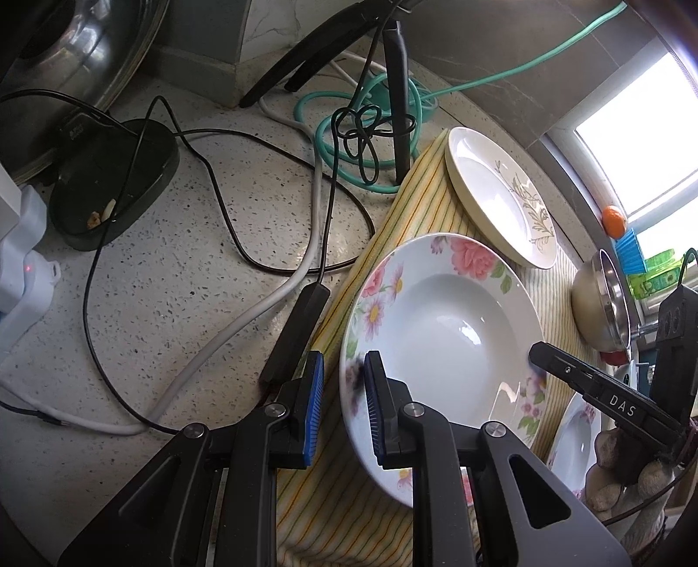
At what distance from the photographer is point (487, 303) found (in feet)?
0.60

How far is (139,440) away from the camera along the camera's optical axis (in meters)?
0.11

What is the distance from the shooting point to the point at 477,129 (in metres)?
0.36

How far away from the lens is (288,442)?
68mm

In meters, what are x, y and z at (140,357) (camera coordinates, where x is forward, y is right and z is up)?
(0.130, -0.129, -0.043)

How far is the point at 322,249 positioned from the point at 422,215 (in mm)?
80

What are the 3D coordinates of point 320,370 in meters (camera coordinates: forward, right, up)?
(0.106, -0.010, -0.033)

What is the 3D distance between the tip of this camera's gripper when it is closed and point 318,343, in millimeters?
23

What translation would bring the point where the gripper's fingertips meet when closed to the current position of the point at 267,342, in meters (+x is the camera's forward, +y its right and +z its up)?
(0.033, -0.049, 0.001)

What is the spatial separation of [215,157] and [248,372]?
0.17 metres

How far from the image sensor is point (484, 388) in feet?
0.56

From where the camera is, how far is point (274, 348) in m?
0.16

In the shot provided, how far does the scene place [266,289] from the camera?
174 millimetres

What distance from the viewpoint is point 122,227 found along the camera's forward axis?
143 mm

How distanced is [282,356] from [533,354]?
0.18 m

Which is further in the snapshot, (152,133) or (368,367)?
(152,133)

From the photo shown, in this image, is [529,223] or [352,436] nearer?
[352,436]

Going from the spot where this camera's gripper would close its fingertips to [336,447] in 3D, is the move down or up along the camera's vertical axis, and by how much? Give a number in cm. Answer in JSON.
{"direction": "down", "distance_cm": 5.2}

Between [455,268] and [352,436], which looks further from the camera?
[455,268]

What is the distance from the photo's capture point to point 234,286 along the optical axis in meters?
0.17

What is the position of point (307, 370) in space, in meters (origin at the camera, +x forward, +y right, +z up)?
(0.103, -0.015, -0.032)

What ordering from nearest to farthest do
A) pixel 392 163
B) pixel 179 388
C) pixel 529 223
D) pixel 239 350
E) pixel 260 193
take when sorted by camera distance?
pixel 179 388, pixel 239 350, pixel 260 193, pixel 392 163, pixel 529 223

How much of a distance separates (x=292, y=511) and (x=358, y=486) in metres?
0.04

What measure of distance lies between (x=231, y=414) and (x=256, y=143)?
22.0cm

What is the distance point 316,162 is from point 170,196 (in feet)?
0.41

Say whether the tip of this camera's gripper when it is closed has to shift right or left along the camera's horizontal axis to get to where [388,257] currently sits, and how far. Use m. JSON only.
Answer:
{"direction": "right", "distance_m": 0.023}

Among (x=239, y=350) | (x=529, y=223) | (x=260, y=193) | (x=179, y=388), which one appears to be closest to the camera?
(x=179, y=388)
